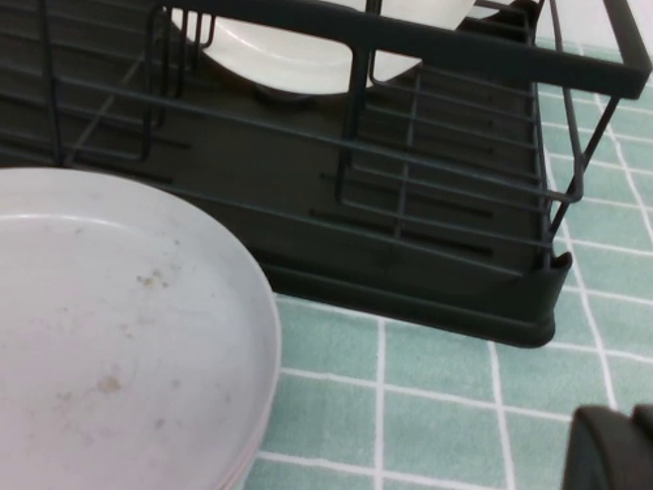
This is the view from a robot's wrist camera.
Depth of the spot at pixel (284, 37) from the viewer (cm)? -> 43.1
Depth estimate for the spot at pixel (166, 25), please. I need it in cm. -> 42.7
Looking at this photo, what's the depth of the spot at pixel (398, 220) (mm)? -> 382
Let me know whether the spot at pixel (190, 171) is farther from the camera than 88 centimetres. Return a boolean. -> False
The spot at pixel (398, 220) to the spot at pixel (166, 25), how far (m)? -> 0.168
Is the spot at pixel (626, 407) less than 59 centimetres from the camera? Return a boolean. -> True
